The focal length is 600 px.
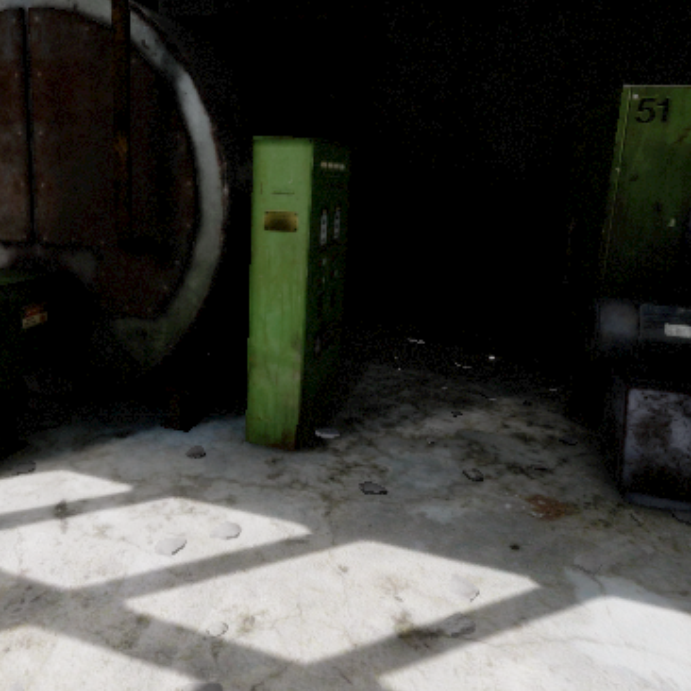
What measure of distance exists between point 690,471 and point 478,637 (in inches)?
94.0

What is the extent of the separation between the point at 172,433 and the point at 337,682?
2.77 meters

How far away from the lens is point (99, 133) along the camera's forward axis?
4.56 metres

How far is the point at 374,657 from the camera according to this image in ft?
9.85

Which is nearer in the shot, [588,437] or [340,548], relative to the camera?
[340,548]

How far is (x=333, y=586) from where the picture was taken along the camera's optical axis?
11.3 ft

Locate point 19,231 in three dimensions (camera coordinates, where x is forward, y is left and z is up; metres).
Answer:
(4.96, 2.90, 1.02)

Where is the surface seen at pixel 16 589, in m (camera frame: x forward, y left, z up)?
(3.12, 1.76, -1.29)

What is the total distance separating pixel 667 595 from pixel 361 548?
65.6 inches

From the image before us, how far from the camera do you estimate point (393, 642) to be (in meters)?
3.11

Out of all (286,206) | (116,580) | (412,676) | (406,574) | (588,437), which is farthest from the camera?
(588,437)

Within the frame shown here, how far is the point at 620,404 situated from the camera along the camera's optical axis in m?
4.96

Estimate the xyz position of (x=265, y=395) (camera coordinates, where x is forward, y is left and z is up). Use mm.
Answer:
(4900, 682, -388)

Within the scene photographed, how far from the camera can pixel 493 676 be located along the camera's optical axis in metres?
2.99

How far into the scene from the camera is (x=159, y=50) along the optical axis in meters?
4.32

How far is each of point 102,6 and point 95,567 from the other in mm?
4051

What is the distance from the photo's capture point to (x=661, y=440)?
477 centimetres

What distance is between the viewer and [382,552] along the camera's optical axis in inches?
150

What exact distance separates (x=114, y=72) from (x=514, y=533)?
163 inches

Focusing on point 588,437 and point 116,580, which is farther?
point 588,437

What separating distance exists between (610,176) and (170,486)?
438cm

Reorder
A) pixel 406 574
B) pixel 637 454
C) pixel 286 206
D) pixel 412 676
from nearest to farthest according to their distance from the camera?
1. pixel 412 676
2. pixel 406 574
3. pixel 286 206
4. pixel 637 454

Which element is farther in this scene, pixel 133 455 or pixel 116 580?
pixel 133 455
